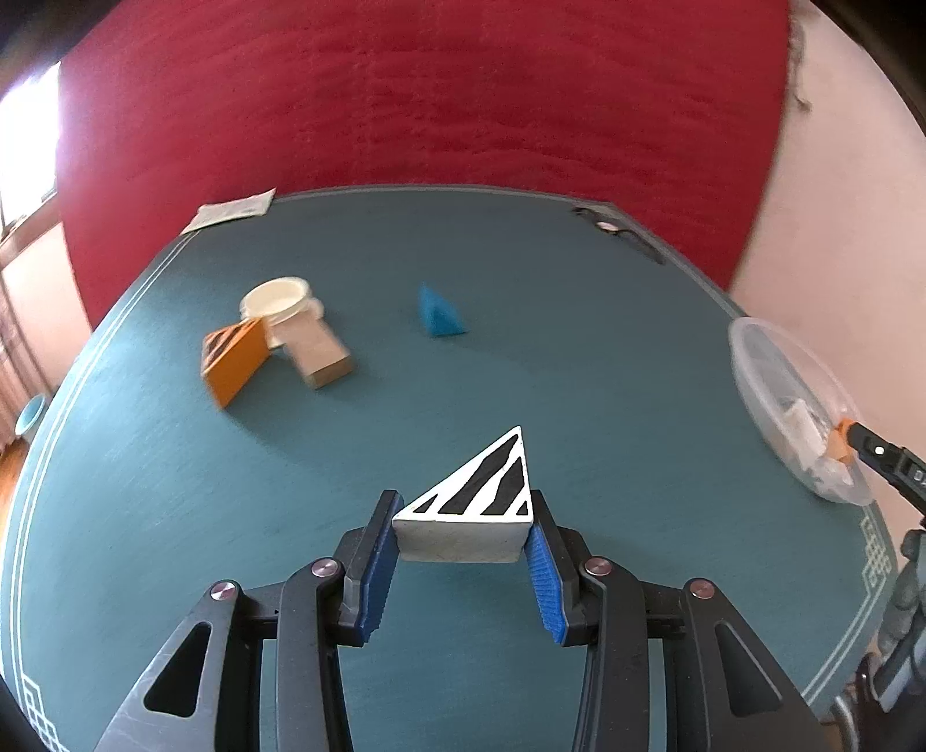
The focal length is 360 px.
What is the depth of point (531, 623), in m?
0.13
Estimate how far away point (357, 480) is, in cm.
16.5
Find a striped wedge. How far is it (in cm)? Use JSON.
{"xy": [472, 507], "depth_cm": 10.2}
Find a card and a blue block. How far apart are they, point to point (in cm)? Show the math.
Card: pixel (232, 212), depth: about 40.1 cm
Blue block: pixel (440, 313), depth: about 23.0 cm
Difference in the image plane: about 41.5 cm
Depth difference = 40.1 - 23.0 = 17.1 cm
Distance = sqrt(difference in the image plane^2 + depth difference^2) = sqrt(41.5^2 + 17.1^2) = 44.9 cm
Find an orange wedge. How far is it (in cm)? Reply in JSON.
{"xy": [235, 362], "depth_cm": 18.1}
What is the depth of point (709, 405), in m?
0.23
